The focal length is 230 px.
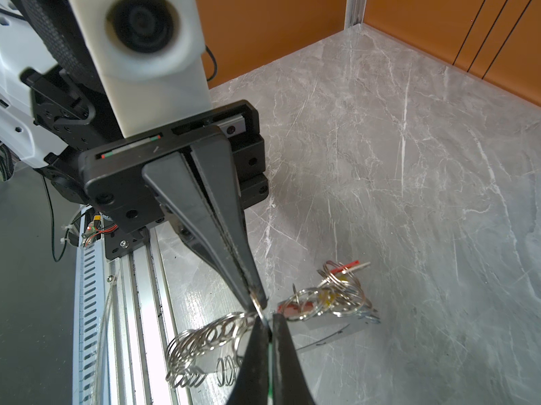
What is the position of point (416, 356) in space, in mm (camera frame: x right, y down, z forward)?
(163, 161, 260)

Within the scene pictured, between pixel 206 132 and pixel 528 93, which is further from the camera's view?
pixel 528 93

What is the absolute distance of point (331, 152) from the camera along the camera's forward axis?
430 millimetres

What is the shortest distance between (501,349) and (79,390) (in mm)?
494

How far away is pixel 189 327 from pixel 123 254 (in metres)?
0.168

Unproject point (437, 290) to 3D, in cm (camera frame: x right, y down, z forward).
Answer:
(21.0, 10.4, 29.0)

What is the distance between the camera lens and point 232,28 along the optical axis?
22.98 inches

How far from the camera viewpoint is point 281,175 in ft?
1.374

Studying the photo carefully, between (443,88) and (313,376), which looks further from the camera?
(443,88)

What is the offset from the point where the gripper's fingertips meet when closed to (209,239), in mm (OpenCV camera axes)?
(-26, -32, 6)

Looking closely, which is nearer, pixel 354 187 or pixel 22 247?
pixel 354 187

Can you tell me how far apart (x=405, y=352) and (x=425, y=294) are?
72 millimetres

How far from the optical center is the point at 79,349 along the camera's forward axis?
314 mm

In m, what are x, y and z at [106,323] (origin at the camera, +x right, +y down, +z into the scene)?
(-0.232, 0.160, 0.326)

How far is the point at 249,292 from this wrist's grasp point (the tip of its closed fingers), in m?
0.015

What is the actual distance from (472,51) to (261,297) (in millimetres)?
700

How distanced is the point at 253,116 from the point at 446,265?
318 millimetres

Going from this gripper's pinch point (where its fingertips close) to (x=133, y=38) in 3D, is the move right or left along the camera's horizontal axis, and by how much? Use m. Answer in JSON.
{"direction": "left", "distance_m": 0.048}

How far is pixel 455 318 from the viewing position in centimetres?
27.3

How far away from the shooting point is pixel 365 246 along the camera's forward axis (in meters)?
0.330

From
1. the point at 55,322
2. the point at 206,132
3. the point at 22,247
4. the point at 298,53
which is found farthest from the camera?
the point at 298,53

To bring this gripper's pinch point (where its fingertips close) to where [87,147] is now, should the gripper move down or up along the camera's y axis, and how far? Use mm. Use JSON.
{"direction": "up", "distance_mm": 95}

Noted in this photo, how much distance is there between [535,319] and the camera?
262mm

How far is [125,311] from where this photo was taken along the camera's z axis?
334mm

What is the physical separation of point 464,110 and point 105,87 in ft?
1.888

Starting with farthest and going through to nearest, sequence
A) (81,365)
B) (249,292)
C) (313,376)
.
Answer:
(81,365), (313,376), (249,292)

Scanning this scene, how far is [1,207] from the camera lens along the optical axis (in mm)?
480
